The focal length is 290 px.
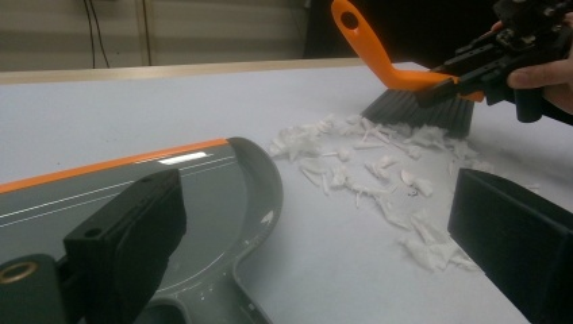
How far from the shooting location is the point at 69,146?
0.24 m

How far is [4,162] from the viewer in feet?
0.71

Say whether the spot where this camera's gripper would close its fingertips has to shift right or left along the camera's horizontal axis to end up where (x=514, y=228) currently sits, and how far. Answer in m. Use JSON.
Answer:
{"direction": "right", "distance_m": 0.045}

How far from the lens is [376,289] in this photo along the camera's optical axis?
0.589 feet

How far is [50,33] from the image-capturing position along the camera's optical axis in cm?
108.3

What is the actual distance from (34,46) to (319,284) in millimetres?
1400

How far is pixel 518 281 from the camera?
6.9 cm

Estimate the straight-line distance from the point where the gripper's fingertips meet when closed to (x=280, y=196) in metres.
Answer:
0.07

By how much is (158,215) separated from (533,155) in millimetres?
461

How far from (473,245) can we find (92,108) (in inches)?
13.22

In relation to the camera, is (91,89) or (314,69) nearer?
(91,89)

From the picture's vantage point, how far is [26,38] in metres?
1.05

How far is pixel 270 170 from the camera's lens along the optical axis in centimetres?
21.5

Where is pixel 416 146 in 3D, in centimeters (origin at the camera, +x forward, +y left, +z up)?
(34.0, -15.1, 1.8)

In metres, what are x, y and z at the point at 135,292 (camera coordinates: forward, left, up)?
(0.064, 0.033, -0.029)

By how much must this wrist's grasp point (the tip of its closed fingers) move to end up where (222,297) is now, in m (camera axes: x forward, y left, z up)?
(0.021, 0.039, -0.055)

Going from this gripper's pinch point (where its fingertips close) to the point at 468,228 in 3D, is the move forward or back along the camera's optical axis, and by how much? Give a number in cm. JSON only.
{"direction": "back", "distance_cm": 2.9}

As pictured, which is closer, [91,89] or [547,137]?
[91,89]

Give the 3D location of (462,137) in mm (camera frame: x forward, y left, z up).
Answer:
(383, -231, 33)

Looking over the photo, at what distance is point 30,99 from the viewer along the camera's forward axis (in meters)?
0.29

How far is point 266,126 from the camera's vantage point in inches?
12.77

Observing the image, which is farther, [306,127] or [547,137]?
[547,137]

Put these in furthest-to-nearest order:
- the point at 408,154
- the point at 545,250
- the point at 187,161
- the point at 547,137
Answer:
the point at 547,137
the point at 408,154
the point at 187,161
the point at 545,250

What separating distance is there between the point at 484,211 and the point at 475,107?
50.1cm

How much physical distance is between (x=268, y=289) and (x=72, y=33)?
137.6 cm

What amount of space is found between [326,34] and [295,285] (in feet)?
5.14

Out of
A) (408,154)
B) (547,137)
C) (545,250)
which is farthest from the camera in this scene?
(547,137)
